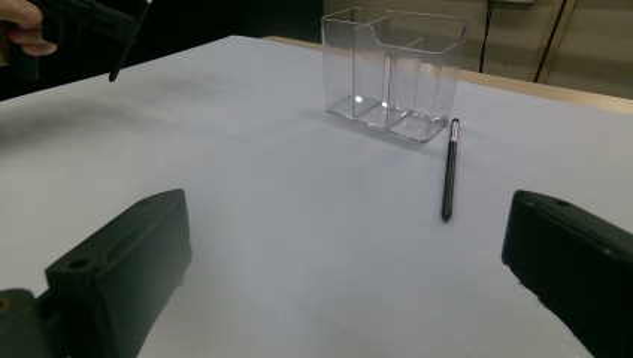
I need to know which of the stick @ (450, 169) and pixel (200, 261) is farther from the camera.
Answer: The stick @ (450, 169).
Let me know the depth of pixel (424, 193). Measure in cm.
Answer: I'd say 25.5 centimetres.
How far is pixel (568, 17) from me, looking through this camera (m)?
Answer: Approximately 1.138 metres.
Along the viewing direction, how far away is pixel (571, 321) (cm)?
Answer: I'd say 7.1 centimetres.
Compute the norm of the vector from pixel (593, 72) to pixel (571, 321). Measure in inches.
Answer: I get 59.7 inches.
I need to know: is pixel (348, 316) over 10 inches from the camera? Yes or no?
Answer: No.
